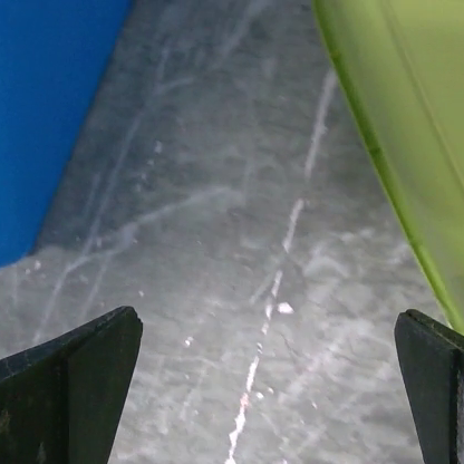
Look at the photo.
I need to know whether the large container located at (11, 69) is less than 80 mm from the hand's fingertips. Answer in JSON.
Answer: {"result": false}
